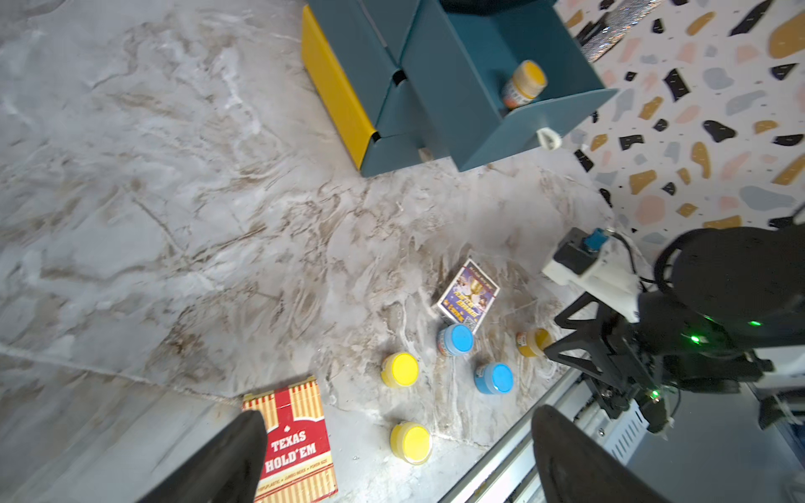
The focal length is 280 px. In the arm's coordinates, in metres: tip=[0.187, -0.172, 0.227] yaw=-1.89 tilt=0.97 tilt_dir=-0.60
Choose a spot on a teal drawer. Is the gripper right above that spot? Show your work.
Teal drawer: at (462, 55)
Going straight down, the gripper lands at: (318, 412)
Offset right in the picture ≈ 0.051 m
Offset up in the picture ≈ 0.224 m
Picture right, in the arm's axes = (cos(yaw), sin(yaw)) = (cos(-1.89), sin(-1.89)) = (-0.314, -0.949)
Picture up, in the arm's axes = (-sin(yaw), cos(yaw)) = (0.949, -0.314)
Move = offset right × picture right + offset up × picture up = 0.051 × (-0.314, -0.949) + 0.224 × (0.949, -0.314) = (0.197, -0.119) m
Target = tip + move = (0.187, -0.172) + (0.197, -0.119) = (0.384, -0.291) m
Length of the move = √(0.197² + (-0.119)²) = 0.230 m
Lined up (within 0.02 m)? 0.230 ≥ 0.02, so no
